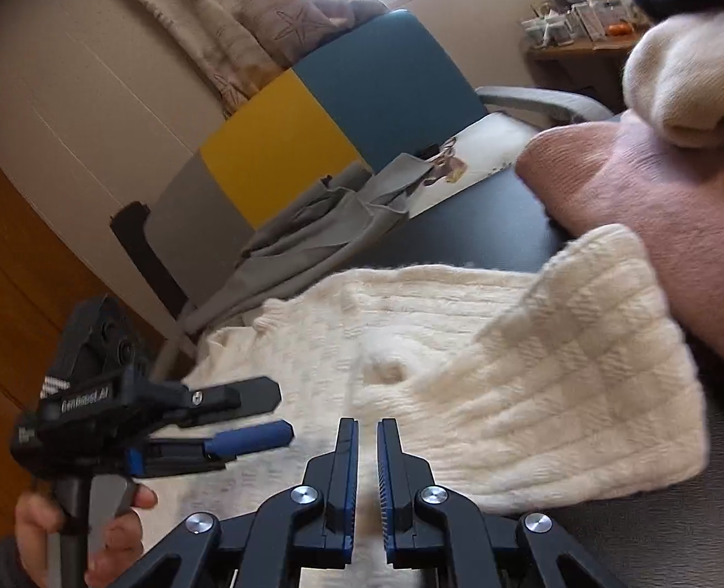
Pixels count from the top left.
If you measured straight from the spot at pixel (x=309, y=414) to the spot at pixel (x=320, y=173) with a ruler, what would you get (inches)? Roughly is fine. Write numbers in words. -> Thirty inches.
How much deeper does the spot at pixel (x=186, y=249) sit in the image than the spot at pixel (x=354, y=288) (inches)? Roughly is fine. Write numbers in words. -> Twenty-six inches.
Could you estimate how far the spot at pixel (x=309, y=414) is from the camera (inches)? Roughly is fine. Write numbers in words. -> Ten inches.
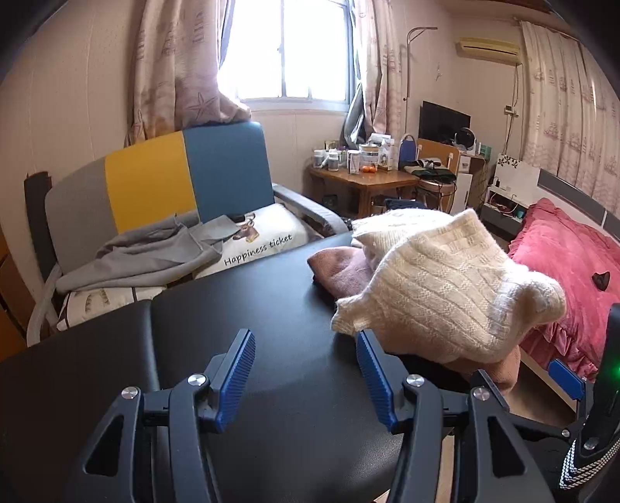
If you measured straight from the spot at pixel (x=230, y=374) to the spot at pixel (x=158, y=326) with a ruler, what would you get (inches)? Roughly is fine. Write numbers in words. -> Seventeen inches.
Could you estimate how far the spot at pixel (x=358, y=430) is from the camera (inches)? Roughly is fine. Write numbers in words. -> Ten inches.
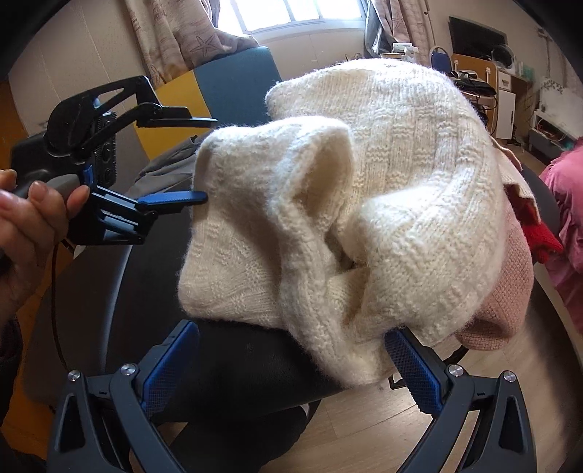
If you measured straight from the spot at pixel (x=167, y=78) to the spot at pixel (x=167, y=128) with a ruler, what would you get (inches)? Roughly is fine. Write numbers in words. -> Twelve inches.
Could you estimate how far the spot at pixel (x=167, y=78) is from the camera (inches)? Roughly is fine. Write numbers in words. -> Twenty-nine inches.
